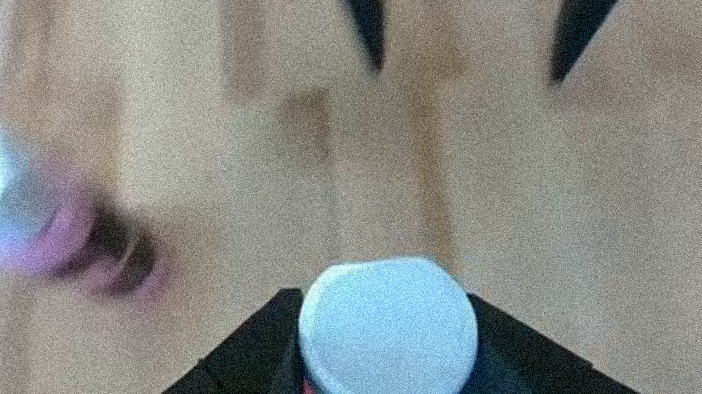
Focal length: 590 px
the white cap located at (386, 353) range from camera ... 8.7 centimeters
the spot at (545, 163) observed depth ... 23.0 centimeters
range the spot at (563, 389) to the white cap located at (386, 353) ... 2.7 centimeters
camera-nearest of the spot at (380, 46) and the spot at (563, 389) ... The spot at (563, 389)
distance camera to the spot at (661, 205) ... 22.2 centimeters
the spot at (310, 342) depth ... 8.8 centimeters
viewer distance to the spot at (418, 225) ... 22.5 centimeters
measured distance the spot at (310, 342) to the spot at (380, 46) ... 14.4 centimeters
